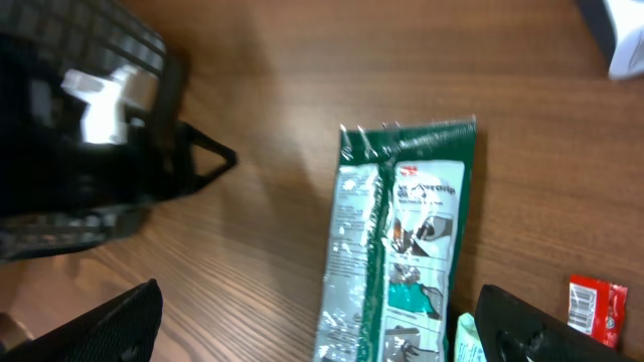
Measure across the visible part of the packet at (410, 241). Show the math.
Actual span ≈ 12.8 cm
Edge pixels: (330, 231), (458, 247)
Span in the image = √((458 − 330)² + (247 − 231)²) = 129 px
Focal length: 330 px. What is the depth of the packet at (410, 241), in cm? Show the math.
Depth = focal length × actual span ÷ span in the image = 330 × 12.8 ÷ 129 = 32.7 cm
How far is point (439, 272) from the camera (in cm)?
26.7
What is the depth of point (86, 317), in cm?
7.0
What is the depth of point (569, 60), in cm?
27.9
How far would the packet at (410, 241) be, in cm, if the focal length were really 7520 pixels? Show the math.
Depth = focal length × actual span ÷ span in the image = 7520 × 12.8 ÷ 129 = 746.2 cm
